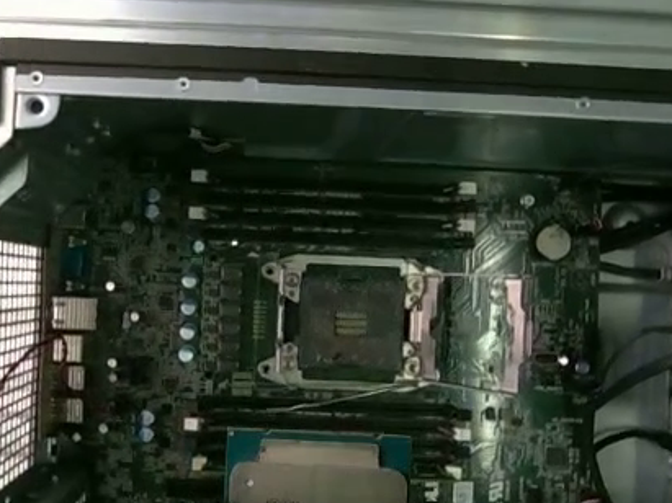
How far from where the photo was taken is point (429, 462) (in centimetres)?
36.5

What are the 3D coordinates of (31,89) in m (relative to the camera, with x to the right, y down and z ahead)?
(-0.103, -0.055, 0.213)

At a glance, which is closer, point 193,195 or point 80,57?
point 80,57

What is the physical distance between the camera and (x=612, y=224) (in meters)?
0.41

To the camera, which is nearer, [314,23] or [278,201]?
[278,201]

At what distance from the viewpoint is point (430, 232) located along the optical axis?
376 mm

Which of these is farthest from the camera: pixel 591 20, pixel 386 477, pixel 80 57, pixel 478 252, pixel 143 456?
pixel 591 20

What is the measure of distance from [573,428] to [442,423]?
0.08 meters

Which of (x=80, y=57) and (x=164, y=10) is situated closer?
(x=80, y=57)

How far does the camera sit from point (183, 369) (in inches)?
14.14

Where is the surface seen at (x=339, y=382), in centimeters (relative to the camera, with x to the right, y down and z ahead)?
(0.1, 7.5, 36.7)

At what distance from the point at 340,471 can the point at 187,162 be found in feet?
0.82

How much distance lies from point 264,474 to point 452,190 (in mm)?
253

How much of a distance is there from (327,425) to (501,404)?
10.1cm

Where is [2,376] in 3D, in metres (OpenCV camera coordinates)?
(-0.138, 0.052, 0.255)

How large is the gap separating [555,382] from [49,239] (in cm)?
29.2

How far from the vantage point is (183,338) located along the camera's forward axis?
1.168 feet

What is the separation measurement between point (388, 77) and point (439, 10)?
208 mm

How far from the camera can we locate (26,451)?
30.3 cm

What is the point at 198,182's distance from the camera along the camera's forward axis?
35.4 cm

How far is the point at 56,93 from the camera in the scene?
0.704ft

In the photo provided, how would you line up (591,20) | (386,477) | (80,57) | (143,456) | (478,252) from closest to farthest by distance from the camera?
(386,477), (80,57), (143,456), (478,252), (591,20)

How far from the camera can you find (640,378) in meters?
0.33
